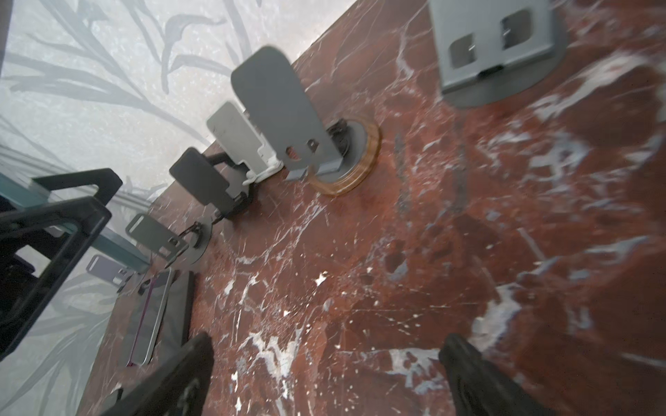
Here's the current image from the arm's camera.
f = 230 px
Which is closer to where the photo was taken from, point [366, 347] or point [178, 130]?
Point [366, 347] is closest.
How far is point [327, 289] away from point [366, 347]? Measure in metres.
Estimated: 0.056 meters.
How far off is point [361, 249] from point [458, 184]? Measure in metres.
Straight line: 0.089 meters.
